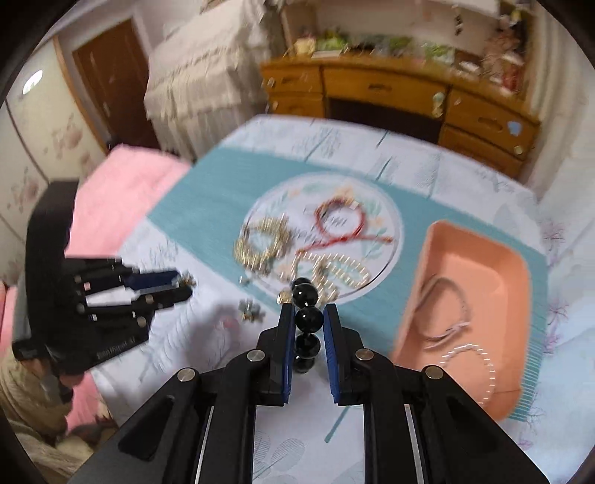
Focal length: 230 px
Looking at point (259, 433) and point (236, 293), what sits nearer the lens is point (259, 433).
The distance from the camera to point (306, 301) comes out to 0.132 m.
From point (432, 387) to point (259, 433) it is 0.177 m.
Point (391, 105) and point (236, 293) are 0.848 m apart.
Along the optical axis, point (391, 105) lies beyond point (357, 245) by 0.429 m.
